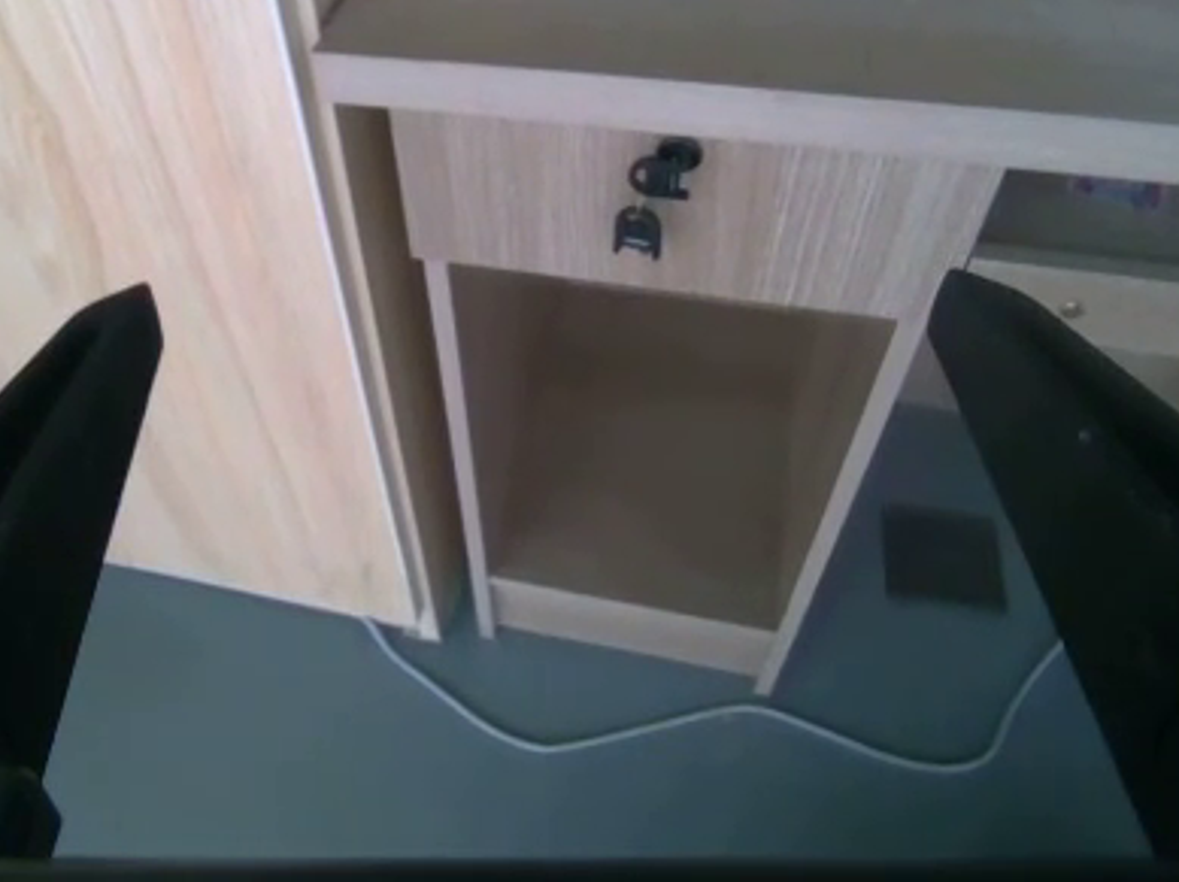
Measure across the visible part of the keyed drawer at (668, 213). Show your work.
True span ~ 27.6 cm
Endpoints: (400, 185), (970, 245)
Apparent span = sqrt((970 - 400)**2 + (245 - 185)**2) = 573 px
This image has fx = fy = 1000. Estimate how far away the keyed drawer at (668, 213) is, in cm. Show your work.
Depth = focal length * true span / apparent span = 1000 * 27.6 / 573 = 48.2 cm
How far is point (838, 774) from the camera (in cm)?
86.1
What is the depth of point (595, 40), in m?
0.445
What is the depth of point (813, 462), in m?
0.744
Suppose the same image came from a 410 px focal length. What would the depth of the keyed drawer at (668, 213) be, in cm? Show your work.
Depth = focal length * true span / apparent span = 410 * 27.6 / 573 = 19.7 cm
